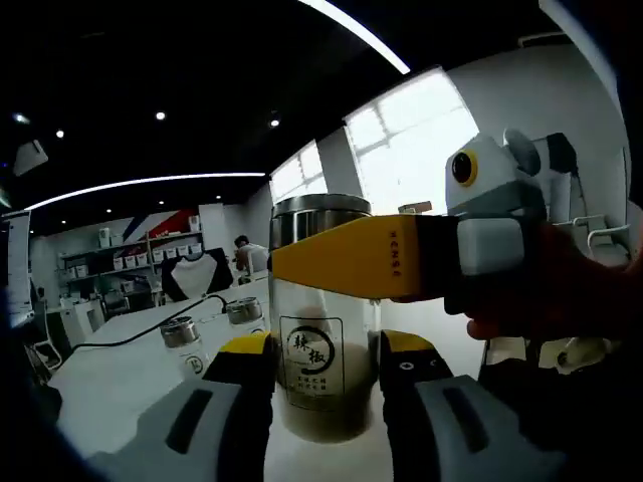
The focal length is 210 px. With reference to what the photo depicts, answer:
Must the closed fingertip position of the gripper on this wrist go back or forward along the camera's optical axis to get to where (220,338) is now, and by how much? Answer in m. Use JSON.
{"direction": "forward", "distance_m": 0.211}

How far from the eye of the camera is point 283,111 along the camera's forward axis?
2742 mm

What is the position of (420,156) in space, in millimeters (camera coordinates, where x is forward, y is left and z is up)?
(2198, -1090, 1000)

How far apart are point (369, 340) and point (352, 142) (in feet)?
10.337

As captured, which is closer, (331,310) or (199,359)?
(331,310)

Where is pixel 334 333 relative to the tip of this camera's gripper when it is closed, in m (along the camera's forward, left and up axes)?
(-0.043, -0.005, 0.012)

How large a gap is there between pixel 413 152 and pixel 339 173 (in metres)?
1.184

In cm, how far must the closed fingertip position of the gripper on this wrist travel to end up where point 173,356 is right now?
17.8

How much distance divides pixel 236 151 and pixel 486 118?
396.6 centimetres

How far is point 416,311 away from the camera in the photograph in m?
0.296

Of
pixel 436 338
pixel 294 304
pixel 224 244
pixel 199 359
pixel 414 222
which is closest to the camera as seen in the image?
pixel 414 222

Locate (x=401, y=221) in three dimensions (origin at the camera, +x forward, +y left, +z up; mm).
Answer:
(63, -23, 6)

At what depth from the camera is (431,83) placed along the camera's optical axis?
1.837 metres

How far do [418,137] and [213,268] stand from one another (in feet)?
8.164

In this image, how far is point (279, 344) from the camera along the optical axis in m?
0.088

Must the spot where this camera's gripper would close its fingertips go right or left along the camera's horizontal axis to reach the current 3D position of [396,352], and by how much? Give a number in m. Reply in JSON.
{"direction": "right", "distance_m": 0.034}

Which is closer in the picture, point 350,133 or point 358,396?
point 358,396

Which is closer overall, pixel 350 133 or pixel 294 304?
pixel 294 304

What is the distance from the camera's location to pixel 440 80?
5.711 feet

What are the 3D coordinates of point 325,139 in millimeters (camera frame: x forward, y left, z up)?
(3156, 57, 1645)

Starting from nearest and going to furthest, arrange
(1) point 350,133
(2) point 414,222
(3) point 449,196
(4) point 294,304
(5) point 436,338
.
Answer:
(2) point 414,222
(4) point 294,304
(3) point 449,196
(5) point 436,338
(1) point 350,133

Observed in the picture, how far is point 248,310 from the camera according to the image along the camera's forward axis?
224 mm

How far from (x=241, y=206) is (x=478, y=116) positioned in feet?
18.116

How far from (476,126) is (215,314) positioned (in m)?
2.600

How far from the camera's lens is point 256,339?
96 mm

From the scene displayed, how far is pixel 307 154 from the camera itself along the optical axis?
356.7cm

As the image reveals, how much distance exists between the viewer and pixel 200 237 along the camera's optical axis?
4.423m
